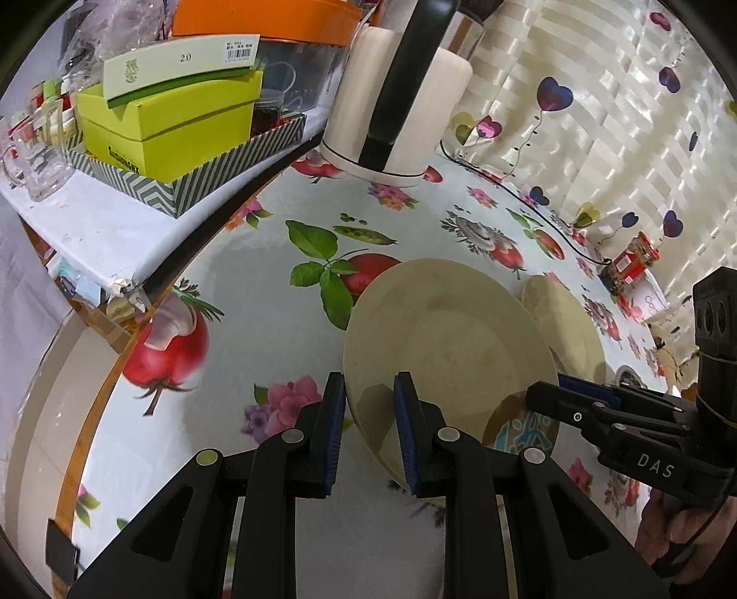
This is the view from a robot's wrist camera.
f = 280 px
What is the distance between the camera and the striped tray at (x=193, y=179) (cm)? 18.7 cm.
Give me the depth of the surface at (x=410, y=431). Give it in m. 0.080 m.
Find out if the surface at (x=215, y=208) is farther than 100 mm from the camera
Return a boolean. True
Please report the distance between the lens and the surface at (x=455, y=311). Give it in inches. 6.7 in.
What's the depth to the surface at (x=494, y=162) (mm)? 443 mm.
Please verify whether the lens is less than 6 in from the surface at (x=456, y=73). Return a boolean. False
